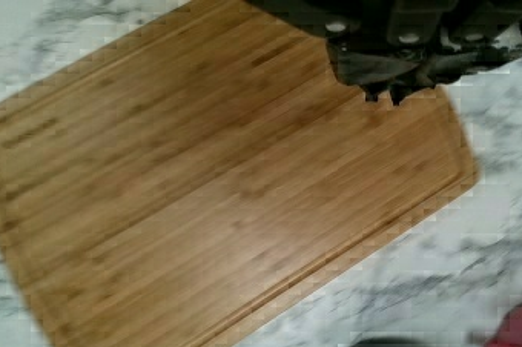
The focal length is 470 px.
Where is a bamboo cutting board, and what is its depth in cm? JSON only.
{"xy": [195, 177], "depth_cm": 43.2}
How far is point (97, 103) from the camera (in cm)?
43.5
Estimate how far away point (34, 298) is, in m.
0.41
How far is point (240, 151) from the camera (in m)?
0.44
